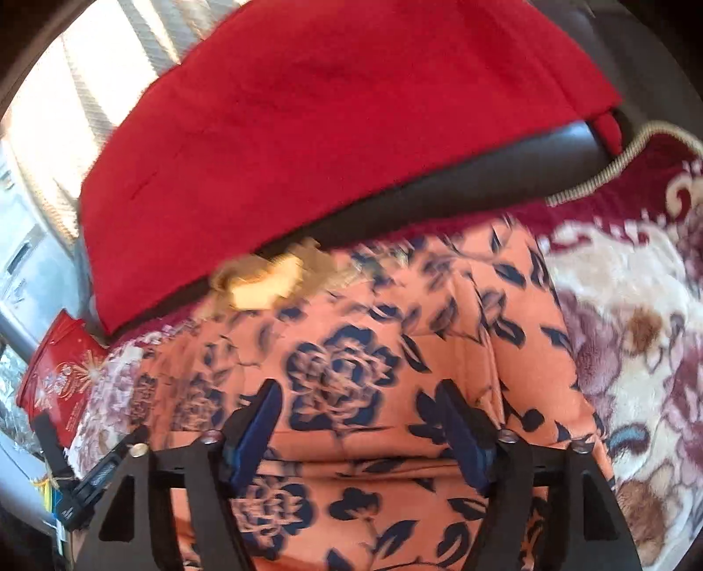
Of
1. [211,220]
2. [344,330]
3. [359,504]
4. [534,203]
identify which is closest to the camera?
[359,504]

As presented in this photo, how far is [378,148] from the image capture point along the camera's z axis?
29.8cm

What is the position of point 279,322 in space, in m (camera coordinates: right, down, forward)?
(-0.060, 0.013, 0.206)

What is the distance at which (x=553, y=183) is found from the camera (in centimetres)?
25.5

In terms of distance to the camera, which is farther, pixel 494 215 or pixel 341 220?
pixel 341 220

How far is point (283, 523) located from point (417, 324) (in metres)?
0.145

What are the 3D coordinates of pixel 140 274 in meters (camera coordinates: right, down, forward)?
(-0.498, -0.074, 0.473)

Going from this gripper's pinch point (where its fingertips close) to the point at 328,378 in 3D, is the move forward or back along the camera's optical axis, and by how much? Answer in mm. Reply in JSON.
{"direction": "forward", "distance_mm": 28}

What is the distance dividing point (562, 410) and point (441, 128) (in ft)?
1.055

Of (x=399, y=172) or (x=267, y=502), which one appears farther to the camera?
(x=399, y=172)

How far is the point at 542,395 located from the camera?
10.4cm

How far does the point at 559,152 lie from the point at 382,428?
1.262 feet

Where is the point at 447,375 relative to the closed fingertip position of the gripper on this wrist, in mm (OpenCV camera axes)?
(48, 1, 5)

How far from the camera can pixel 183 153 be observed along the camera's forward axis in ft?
1.186

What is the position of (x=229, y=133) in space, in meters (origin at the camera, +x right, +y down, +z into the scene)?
(-0.204, -0.280, 0.334)

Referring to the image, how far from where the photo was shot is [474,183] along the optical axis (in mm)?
287

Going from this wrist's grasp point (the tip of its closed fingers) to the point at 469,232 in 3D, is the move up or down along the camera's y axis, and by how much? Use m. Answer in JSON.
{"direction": "up", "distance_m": 0.097}

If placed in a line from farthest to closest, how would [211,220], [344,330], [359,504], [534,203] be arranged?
[211,220] → [534,203] → [344,330] → [359,504]

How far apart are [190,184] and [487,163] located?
477 mm

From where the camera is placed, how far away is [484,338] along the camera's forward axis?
0.448 ft

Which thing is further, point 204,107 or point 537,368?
point 204,107

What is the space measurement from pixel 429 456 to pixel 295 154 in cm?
37.5

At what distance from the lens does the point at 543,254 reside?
0.195 metres

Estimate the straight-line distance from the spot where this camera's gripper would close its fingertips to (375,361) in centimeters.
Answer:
2.9

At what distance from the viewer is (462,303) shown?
15.7 centimetres

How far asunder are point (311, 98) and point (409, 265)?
287mm

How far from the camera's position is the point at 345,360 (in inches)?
6.40
